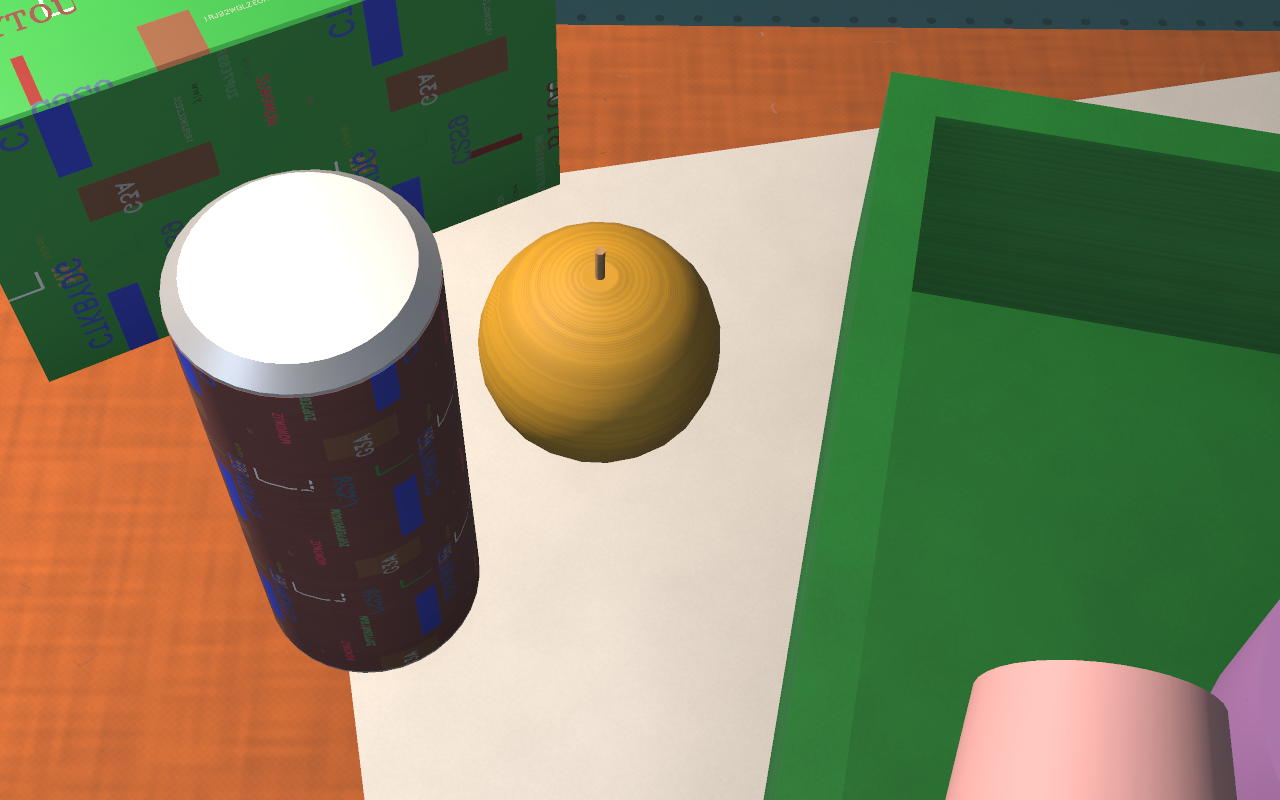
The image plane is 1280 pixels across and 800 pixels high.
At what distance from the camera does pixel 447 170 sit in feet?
1.540

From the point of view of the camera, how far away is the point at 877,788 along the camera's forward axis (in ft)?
1.311

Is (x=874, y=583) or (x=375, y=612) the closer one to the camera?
(x=375, y=612)

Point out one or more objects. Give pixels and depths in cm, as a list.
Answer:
- can (331, 409): 31.1 cm

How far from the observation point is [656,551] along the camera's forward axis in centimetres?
43.6

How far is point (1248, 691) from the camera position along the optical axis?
371 mm

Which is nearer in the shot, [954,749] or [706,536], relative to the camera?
[954,749]

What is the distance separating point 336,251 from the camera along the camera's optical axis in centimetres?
31.8

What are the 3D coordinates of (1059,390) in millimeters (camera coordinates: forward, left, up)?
(462, -115, 3)

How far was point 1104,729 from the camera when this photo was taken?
33.1 centimetres

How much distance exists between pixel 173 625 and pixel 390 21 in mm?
160

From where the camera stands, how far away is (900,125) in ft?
1.366

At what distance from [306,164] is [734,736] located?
0.601 feet

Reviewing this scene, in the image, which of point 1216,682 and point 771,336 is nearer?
point 1216,682

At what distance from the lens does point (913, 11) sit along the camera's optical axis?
1.745 m

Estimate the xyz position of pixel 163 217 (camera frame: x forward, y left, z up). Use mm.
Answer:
(430, 122, 47)

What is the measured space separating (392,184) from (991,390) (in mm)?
174

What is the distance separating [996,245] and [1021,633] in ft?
0.346
